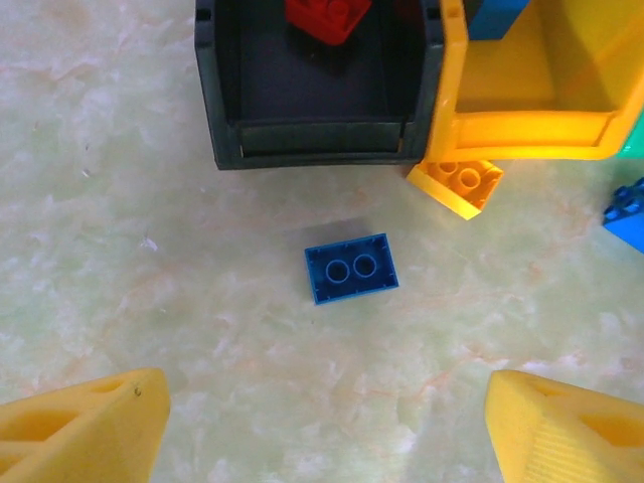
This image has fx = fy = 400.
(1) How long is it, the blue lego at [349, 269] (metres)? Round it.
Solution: around 0.05 metres
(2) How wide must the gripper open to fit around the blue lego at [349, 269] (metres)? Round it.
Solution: Somewhere near 0.03 metres.
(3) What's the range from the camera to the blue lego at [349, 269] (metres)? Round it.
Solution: The depth is 0.23 metres.
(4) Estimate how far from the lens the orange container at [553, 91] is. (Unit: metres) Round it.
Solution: Somewhere near 0.28 metres.
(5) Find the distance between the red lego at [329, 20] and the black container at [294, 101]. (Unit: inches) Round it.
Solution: Around 2 inches.
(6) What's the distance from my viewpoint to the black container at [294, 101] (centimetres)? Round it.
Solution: The depth is 26 centimetres.
